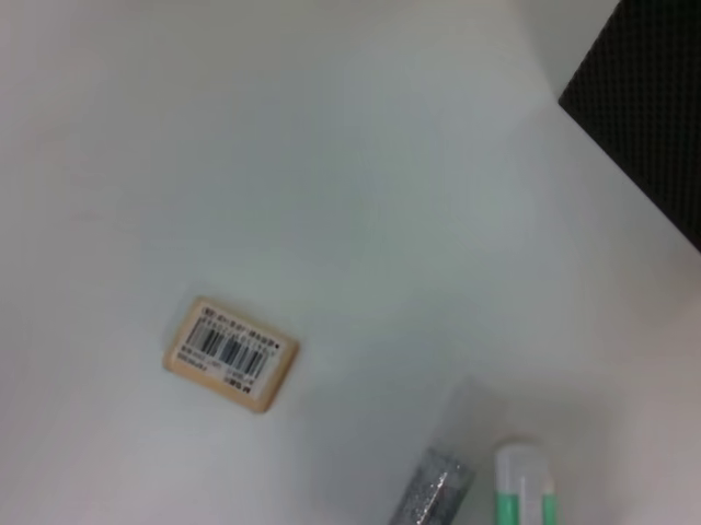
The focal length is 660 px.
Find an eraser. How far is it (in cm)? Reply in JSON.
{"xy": [222, 350], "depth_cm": 18.9}
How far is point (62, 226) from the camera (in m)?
0.20
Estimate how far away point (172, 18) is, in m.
0.21
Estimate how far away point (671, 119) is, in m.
0.16
